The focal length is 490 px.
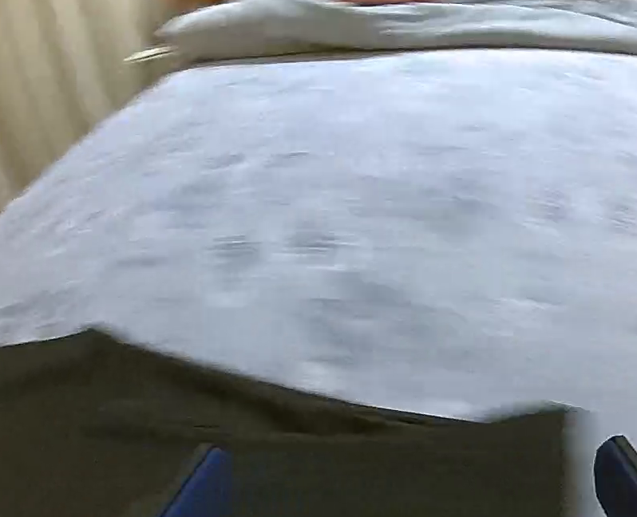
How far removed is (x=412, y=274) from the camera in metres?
0.371

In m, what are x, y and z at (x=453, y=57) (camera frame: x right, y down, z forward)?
(0.243, -0.392, 0.855)

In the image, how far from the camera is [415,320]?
0.331 meters

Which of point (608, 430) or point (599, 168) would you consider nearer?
point (608, 430)

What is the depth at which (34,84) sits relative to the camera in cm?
137.3

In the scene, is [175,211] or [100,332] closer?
[100,332]

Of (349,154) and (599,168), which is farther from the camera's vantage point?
(349,154)

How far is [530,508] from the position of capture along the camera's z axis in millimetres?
201

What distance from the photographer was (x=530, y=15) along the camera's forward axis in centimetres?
91.2

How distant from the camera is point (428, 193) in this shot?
1.520 ft

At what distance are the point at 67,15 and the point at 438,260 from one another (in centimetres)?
174.2

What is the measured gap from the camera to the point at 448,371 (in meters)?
0.289

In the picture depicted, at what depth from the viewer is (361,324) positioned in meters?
0.339

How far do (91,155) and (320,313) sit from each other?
631 millimetres

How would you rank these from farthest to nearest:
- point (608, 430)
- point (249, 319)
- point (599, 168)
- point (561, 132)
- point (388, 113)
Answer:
point (388, 113)
point (561, 132)
point (599, 168)
point (249, 319)
point (608, 430)

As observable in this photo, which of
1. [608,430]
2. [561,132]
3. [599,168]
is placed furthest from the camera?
[561,132]

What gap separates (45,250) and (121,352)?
271 millimetres

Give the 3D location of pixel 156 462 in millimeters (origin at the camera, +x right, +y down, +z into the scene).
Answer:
(-106, 122, 275)

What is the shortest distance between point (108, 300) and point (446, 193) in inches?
13.25

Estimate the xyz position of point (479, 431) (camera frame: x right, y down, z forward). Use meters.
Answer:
(0.087, 0.095, 0.247)

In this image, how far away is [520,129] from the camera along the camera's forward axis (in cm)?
55.2

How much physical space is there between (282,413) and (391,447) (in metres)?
0.074

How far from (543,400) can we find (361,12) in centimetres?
91.4
